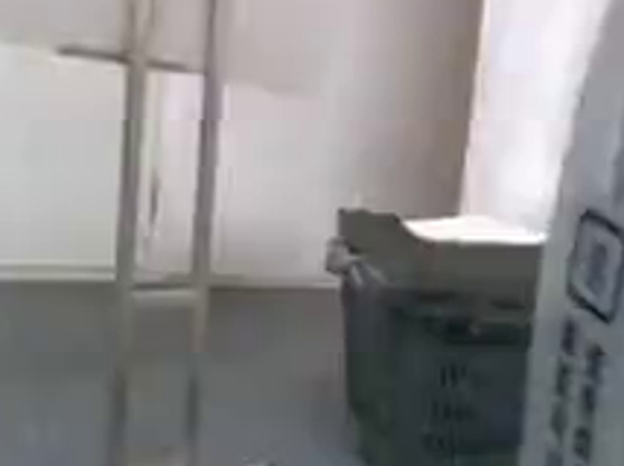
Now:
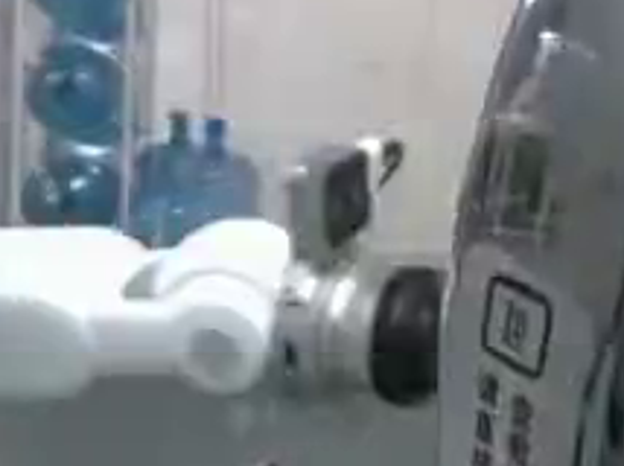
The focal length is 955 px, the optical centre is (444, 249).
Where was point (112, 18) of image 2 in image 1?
out of view
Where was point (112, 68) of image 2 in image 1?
out of view
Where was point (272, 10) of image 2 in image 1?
out of view
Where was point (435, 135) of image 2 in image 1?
out of view
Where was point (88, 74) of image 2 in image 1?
out of view
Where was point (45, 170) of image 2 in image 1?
out of view
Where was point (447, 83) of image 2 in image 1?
out of view
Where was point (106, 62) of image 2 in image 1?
out of view
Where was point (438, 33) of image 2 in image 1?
out of view
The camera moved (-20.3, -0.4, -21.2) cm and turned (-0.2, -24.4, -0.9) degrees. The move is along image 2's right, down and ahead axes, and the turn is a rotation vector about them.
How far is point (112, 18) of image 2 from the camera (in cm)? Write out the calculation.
In image 1: out of view, so can't triangulate
Depth ≈ 297.2 cm
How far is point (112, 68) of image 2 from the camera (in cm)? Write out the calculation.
In image 1: out of view, so can't triangulate
Depth ≈ 299.1 cm
